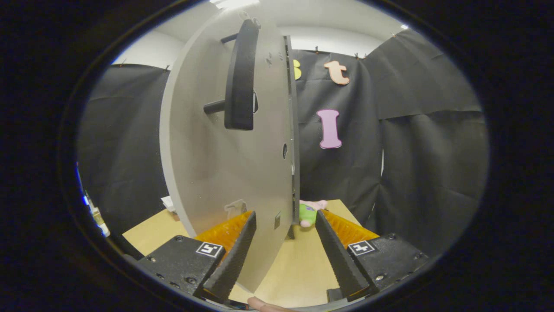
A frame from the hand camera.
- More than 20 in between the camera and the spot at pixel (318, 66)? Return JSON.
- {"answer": true}
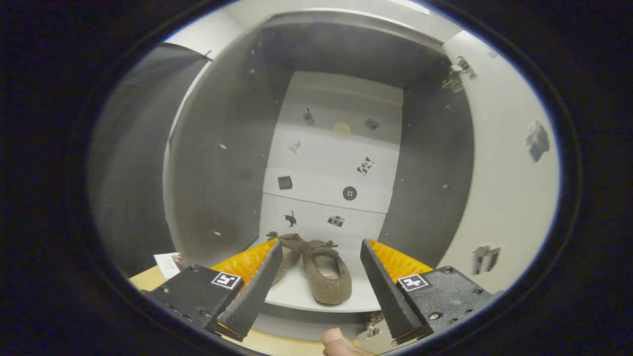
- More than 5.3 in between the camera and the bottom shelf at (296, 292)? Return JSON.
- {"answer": true}
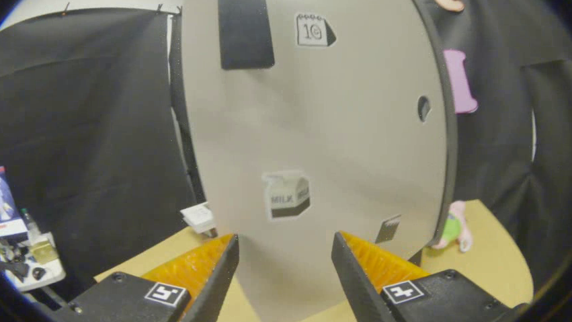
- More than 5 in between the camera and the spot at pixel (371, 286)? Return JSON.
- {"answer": false}
